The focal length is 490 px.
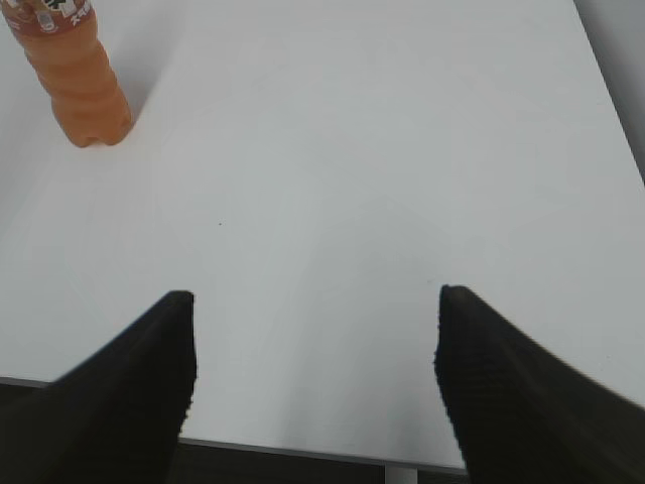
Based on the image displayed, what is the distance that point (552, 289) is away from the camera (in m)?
0.40

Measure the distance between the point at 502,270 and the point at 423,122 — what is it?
17.8 centimetres

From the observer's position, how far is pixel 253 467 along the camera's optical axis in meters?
0.34

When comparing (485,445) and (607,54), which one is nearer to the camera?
(485,445)

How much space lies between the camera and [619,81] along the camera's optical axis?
1.843 feet

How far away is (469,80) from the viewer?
549mm

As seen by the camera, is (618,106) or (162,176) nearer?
(162,176)

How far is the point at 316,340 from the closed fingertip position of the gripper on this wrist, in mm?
244

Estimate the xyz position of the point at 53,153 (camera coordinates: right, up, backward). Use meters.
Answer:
(-0.240, 0.062, -0.442)

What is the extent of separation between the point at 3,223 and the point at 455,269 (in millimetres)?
363

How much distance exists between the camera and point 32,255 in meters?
0.38

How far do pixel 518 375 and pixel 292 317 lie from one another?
0.967 feet

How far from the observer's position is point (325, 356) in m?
0.35

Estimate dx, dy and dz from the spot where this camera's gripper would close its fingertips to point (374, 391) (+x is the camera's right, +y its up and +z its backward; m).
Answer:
(0.035, -0.089, -0.218)

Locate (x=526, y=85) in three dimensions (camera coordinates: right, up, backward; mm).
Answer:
(223, 153, -550)

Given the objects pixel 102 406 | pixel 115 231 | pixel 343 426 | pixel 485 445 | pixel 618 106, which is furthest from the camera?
pixel 618 106

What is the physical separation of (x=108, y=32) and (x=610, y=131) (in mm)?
547

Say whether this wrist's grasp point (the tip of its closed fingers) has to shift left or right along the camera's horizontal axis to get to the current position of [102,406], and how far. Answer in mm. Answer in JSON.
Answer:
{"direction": "left", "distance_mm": 31}

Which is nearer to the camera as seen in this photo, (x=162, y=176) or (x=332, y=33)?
(x=162, y=176)

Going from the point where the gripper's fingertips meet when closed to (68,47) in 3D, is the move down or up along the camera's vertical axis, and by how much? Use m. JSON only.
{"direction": "up", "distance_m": 0.145}

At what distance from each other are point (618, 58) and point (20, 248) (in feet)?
2.07

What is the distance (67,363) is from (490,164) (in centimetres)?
38.9

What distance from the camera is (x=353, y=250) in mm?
405

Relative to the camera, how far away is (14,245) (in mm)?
386

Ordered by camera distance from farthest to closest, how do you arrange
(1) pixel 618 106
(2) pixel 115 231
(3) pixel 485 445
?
(1) pixel 618 106
(2) pixel 115 231
(3) pixel 485 445

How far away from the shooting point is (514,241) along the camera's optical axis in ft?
1.38

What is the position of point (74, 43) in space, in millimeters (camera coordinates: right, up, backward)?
(-170, 122, -339)
